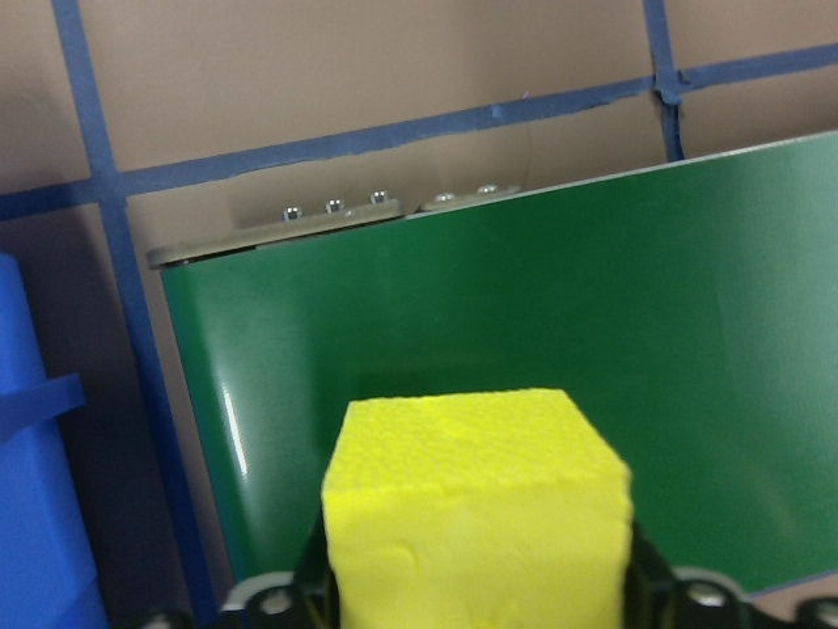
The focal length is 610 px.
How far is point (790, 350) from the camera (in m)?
0.21
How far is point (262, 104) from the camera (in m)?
0.25
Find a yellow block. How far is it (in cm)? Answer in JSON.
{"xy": [478, 507], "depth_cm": 12.1}
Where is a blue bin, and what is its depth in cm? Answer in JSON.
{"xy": [47, 569], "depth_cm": 21.7}
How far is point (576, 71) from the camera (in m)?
0.26
